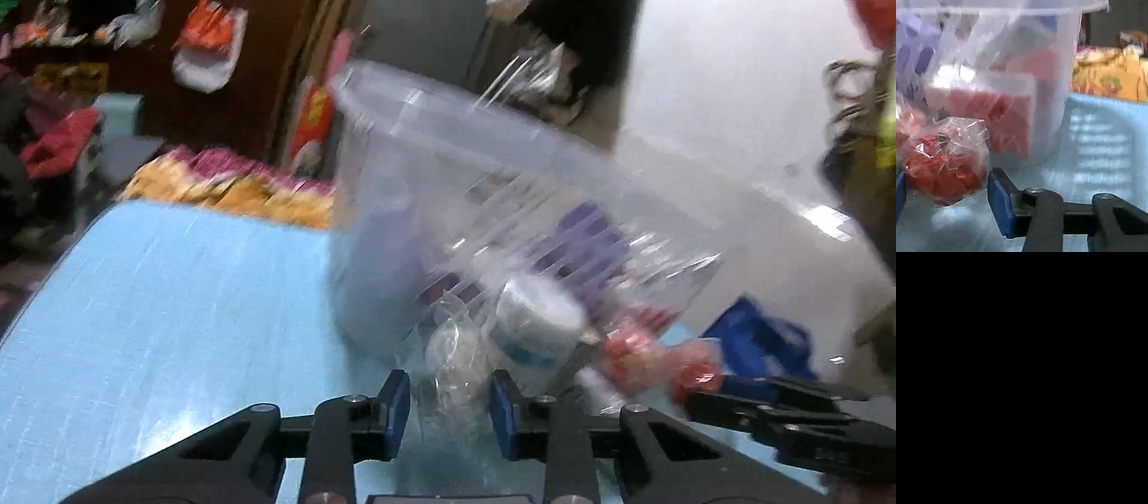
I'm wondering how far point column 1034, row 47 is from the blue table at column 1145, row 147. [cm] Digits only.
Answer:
13.6
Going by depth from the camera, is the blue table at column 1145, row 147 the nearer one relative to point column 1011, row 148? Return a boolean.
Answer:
False
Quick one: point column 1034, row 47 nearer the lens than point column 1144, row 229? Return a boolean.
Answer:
False
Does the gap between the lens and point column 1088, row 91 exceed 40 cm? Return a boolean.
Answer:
True
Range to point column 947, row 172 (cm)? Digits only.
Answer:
12.5
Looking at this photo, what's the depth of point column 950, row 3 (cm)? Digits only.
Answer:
15.5
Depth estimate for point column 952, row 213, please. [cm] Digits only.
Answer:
19.2
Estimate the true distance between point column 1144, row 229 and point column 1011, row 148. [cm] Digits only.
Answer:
14.7
